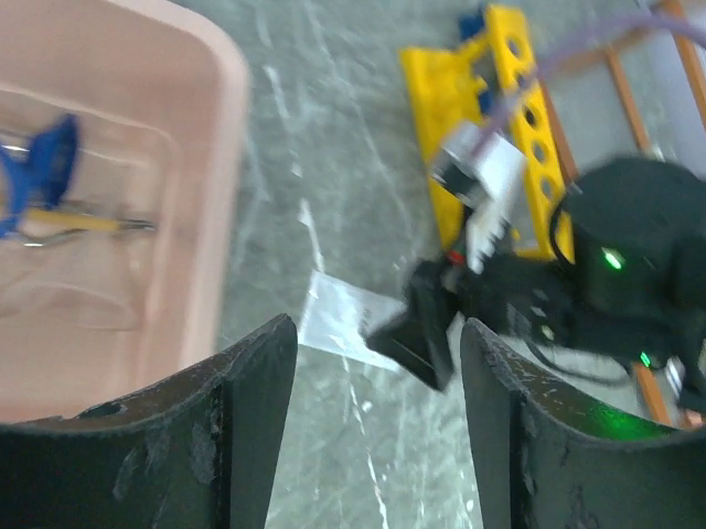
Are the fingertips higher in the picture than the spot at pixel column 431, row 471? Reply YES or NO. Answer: YES.
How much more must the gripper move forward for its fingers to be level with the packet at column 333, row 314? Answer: 13.3 cm more.
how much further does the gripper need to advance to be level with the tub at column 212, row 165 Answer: Close to 8.6 cm.
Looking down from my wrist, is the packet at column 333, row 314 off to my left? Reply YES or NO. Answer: YES
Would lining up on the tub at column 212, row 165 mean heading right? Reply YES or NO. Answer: NO
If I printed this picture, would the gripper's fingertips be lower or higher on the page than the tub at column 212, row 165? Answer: The gripper's fingertips are lower in the picture.
